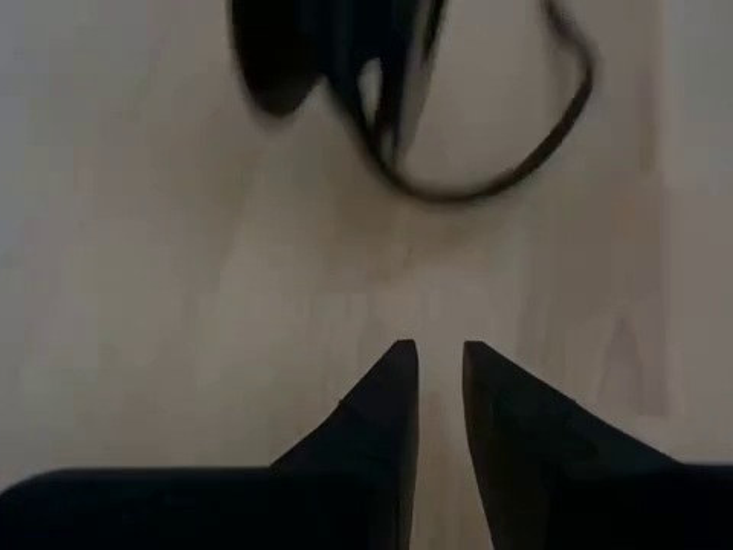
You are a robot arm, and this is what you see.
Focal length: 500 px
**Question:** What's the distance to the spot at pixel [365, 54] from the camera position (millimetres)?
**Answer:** 110 mm.

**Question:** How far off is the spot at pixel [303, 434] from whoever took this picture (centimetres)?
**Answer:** 13.3 cm.

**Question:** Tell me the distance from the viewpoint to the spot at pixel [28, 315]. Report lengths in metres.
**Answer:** 0.145 m.

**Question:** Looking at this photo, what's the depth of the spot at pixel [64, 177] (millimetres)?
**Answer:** 161 mm.

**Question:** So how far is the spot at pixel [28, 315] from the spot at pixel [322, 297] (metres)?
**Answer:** 0.084 m.

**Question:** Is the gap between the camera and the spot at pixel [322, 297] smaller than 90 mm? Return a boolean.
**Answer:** False

